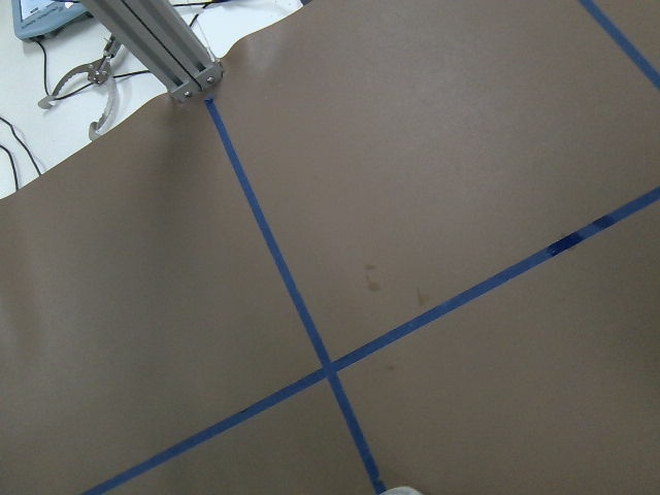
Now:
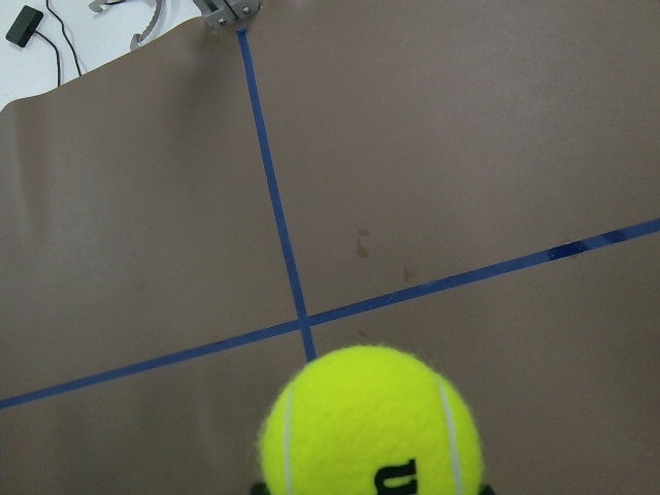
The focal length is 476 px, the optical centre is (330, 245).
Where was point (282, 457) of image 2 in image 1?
out of view
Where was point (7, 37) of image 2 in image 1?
out of view
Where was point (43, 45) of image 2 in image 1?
out of view
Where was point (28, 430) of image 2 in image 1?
out of view
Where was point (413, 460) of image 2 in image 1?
out of view
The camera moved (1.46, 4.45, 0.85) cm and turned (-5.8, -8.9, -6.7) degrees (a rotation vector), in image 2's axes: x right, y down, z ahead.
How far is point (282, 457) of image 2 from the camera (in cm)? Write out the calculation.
Same point in image 1: out of view, so can't triangulate
Depth by eye ≈ 13.0 cm
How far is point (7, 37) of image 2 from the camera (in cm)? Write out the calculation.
Same point in image 1: out of view, so can't triangulate
Depth by eye ≈ 86.6 cm
